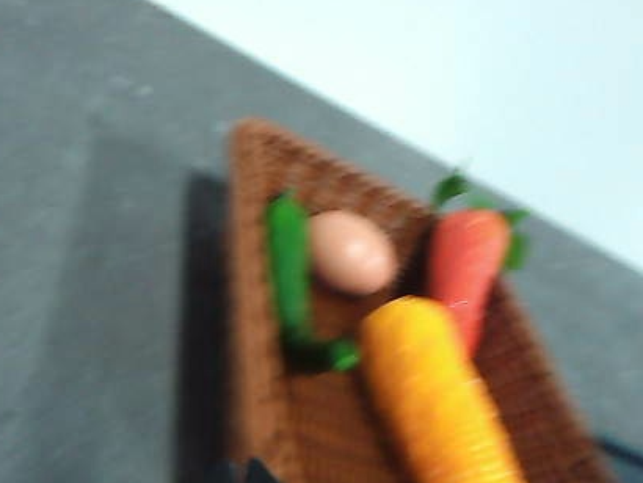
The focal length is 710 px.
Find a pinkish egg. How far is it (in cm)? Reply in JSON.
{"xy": [353, 253], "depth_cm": 40.4}
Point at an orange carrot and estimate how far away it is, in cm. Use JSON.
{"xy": [468, 264], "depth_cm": 41.9}
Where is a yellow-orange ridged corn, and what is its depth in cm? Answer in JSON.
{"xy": [449, 425], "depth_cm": 31.5}
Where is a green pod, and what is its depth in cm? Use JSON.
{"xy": [290, 264], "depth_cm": 36.8}
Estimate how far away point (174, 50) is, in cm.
61.7
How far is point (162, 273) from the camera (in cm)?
37.4
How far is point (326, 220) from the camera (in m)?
0.411
